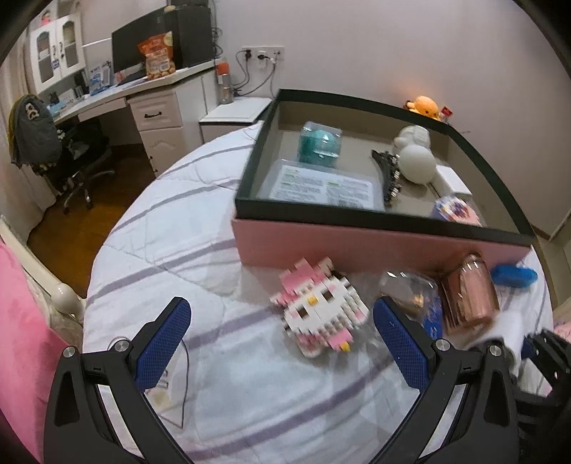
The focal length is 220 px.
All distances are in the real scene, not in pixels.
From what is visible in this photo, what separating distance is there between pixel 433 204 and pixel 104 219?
163.9 cm

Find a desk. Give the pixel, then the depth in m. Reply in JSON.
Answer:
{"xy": [149, 85], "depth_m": 0.682}

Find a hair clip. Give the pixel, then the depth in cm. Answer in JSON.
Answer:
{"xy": [388, 175], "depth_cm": 19.7}

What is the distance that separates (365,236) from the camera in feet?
0.390

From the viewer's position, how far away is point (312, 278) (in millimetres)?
122

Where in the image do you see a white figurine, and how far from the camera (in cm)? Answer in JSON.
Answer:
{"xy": [415, 157], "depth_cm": 19.0}

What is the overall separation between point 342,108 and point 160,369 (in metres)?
0.331

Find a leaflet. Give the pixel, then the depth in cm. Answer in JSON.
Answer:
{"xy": [321, 186], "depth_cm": 15.3}

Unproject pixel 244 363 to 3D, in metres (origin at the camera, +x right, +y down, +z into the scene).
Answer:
(-0.021, 0.073, 0.109)

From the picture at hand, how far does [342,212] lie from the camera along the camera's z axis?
0.111 meters

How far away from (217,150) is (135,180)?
1.539 m

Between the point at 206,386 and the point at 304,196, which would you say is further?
the point at 304,196

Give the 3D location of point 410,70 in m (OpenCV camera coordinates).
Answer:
(0.743, -0.947, 0.822)

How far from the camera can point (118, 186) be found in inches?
52.37

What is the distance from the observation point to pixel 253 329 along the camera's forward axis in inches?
4.84

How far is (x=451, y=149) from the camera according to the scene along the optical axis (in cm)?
24.7

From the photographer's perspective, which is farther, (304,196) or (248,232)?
(304,196)

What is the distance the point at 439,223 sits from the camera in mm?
107

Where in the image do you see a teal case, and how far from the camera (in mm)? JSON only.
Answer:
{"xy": [319, 142], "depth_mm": 169}

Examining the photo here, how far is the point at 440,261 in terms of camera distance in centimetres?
12.9

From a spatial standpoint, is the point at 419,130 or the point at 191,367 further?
the point at 419,130

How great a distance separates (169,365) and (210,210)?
0.416ft
